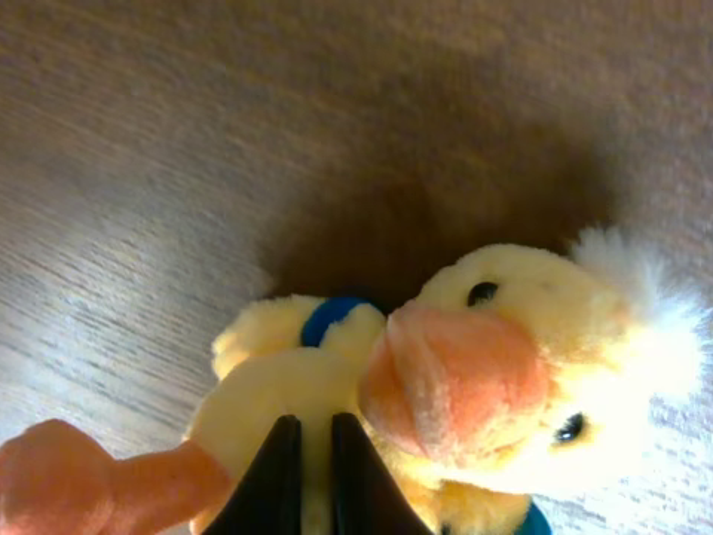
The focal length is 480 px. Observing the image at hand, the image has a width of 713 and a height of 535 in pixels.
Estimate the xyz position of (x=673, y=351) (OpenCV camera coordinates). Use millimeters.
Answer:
(79, 21, 125)

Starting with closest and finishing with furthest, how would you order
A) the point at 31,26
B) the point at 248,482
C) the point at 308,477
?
the point at 248,482, the point at 308,477, the point at 31,26

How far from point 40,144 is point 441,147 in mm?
107

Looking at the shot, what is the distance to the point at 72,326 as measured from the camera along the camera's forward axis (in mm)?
151

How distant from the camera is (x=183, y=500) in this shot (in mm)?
93

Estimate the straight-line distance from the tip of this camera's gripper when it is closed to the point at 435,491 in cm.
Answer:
3.2

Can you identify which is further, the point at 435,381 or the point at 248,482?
the point at 435,381

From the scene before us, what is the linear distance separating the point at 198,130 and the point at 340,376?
7.0cm

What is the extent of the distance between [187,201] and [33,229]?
5.4cm

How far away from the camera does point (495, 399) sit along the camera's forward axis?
92mm

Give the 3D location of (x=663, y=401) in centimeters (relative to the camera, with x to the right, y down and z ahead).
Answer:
(8.0, 3.5, 13.1)

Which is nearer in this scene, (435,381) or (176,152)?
(435,381)

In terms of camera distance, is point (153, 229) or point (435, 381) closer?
point (435, 381)

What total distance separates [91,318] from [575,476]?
5.59 inches

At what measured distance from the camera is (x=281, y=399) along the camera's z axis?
0.344 ft

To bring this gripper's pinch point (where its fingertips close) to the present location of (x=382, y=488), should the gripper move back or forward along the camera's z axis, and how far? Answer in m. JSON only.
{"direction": "back", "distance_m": 0.030}

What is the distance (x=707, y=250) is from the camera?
11.4cm

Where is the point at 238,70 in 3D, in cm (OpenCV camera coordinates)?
(-2.8, -4.6, 11.1)

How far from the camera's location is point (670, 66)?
100 millimetres

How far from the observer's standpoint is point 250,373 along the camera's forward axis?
109 mm

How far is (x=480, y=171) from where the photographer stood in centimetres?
11.3

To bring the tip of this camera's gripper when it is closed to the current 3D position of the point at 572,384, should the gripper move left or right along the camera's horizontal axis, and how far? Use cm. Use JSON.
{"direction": "right", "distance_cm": 5.0}

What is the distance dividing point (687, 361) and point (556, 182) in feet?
0.193

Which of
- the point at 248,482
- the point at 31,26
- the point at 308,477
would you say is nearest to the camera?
the point at 248,482

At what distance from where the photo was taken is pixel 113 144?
0.123 meters

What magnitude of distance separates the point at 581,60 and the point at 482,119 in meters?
0.022

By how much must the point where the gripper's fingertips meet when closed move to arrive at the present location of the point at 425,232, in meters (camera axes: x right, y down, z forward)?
(0.024, -0.043, 0.026)
